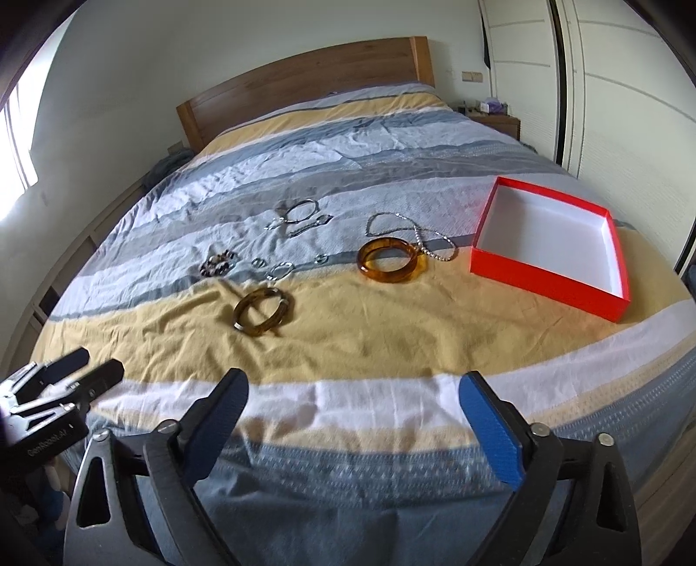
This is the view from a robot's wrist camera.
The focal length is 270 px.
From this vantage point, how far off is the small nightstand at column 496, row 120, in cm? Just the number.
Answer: 127.2
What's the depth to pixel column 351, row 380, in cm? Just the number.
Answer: 23.5
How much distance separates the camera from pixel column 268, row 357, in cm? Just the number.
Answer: 26.5
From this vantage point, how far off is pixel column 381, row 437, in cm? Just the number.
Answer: 18.7
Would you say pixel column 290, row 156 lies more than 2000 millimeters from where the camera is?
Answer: No
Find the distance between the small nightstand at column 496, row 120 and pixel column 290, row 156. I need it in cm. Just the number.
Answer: 139.1
